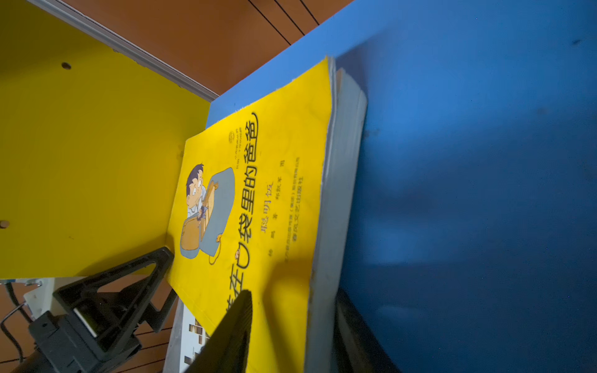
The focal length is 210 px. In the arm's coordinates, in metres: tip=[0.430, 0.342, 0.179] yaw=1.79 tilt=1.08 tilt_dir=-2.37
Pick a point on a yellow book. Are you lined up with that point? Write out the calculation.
Yellow book: at (258, 193)
Where the gripper would land if lowered straight down: (289, 300)
Error right in the image ≈ -0.019 m
Error up in the image ≈ 0.050 m
Image right, in the arm's axes = (cos(yaw), sin(yaw)) = (cos(1.79), sin(1.79)) = (-0.217, 0.976)
Image up, in the arm's axes = (-sin(yaw), cos(yaw)) = (-0.976, -0.217)
Move = error right · image right + error up · image up = -0.019 · (-0.217, 0.976) + 0.050 · (-0.976, -0.217) = (-0.045, -0.029) m
Goal = tip + move = (0.430, 0.342) + (-0.045, -0.029) = (0.385, 0.313) m
Distance to move = √((-0.045)² + (-0.029)²) = 0.054 m
Lined up (within 0.02 m)? 0.054 ≥ 0.02, so no
